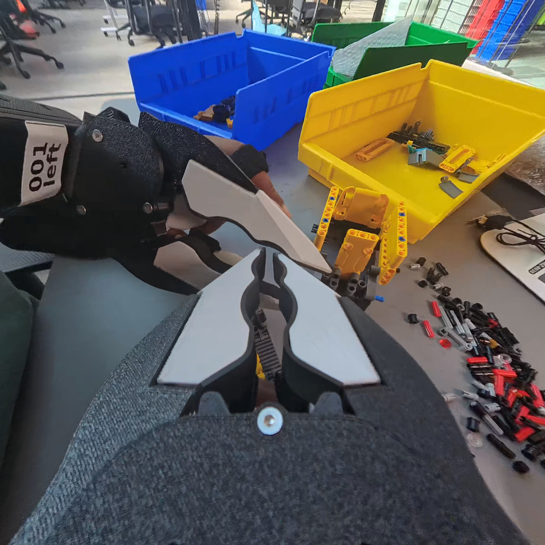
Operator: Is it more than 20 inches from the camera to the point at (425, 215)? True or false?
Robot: false
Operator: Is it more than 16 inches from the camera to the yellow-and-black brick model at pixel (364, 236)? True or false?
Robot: false
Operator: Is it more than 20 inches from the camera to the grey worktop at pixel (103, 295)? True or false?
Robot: false
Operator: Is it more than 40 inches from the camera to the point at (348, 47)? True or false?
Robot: false
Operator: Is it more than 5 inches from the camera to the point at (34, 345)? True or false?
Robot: true
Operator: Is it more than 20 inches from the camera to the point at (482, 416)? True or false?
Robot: false
